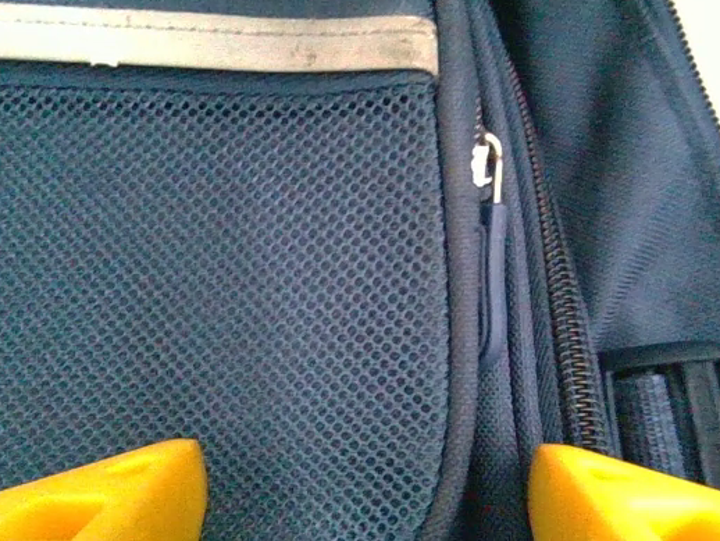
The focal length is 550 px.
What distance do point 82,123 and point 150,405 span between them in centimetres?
5.8

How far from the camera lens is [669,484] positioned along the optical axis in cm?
7.5

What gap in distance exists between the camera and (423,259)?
0.331 feet

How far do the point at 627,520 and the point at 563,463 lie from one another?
0.016 m

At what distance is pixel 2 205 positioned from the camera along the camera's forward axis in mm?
108

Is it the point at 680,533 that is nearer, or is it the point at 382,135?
the point at 680,533

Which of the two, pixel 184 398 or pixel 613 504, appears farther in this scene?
pixel 184 398

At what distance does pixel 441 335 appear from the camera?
9.8cm

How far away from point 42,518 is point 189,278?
0.151 ft

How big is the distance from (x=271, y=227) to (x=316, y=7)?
0.043 m

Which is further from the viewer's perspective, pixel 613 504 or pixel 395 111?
pixel 395 111

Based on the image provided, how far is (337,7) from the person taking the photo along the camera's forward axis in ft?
0.346

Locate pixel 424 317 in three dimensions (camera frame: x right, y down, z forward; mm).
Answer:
(12, 9, 99)

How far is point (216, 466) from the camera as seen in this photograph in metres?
0.098

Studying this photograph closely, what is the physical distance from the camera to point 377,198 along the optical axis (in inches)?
4.08

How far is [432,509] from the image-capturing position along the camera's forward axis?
93 mm

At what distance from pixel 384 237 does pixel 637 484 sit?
0.185 feet

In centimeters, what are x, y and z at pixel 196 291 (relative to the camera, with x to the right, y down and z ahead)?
(-3.1, 0.4, 10.4)

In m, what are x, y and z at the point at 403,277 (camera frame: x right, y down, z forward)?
(0.008, 0.001, 0.101)

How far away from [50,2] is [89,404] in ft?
0.262

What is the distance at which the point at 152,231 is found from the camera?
0.349 feet
